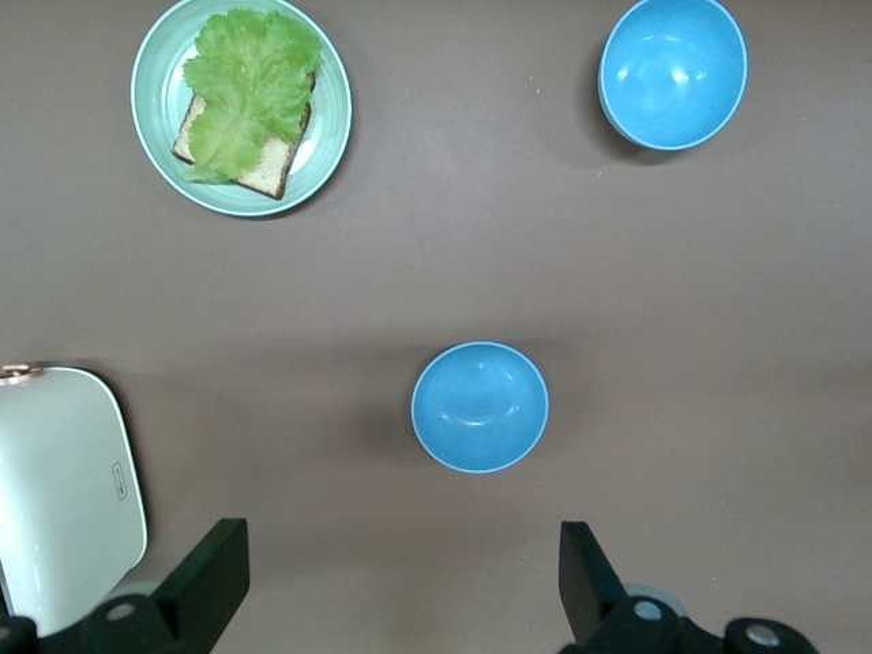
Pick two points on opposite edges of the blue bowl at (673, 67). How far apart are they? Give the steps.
Real span ≈ 12.8 cm
Edges: (600, 74), (745, 74)
Span in pixels = 745 - 600 = 145 px
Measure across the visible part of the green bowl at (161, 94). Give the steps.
Real span ≈ 19.8 cm
Edges: (132, 109), (350, 109)
Span in pixels = 350 - 132 = 218 px
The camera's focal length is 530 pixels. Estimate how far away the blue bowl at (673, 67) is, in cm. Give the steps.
Distance = focal length × real span / span in pixels = 530 × 12.8 / 145 = 46.8 cm
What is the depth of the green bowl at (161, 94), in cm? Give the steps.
Distance = focal length × real span / span in pixels = 530 × 19.8 / 218 = 48.1 cm
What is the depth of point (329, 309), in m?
0.54
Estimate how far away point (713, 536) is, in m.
0.60
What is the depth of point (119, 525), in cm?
51.9
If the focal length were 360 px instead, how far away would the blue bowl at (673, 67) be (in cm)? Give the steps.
Distance = focal length × real span / span in pixels = 360 × 12.8 / 145 = 31.8 cm
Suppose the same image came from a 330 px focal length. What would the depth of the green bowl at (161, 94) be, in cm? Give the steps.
Distance = focal length × real span / span in pixels = 330 × 19.8 / 218 = 30.0 cm
